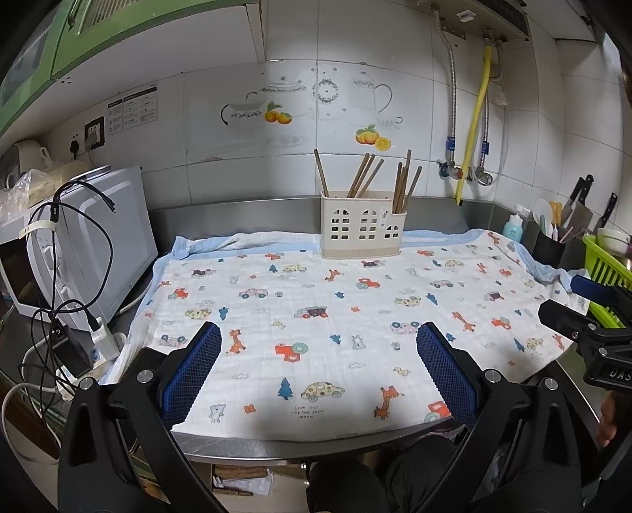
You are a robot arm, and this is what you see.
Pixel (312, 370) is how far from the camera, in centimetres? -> 29.3 cm
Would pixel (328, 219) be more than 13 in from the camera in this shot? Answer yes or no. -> yes
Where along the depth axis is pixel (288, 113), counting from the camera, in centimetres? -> 51.1 cm
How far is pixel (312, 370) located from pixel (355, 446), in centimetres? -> 11.7 cm
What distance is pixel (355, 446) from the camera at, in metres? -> 0.201 m
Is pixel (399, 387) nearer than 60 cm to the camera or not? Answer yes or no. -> yes
